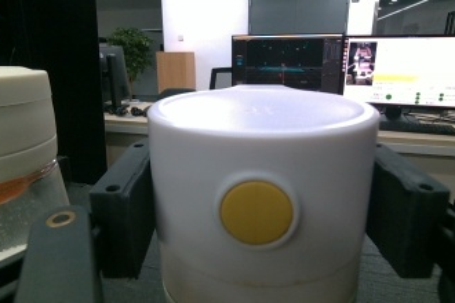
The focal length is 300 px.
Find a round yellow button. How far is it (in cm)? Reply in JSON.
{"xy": [257, 207], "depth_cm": 6.0}
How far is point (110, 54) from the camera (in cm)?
185.2
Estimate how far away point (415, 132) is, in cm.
132.0
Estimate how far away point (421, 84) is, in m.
1.40
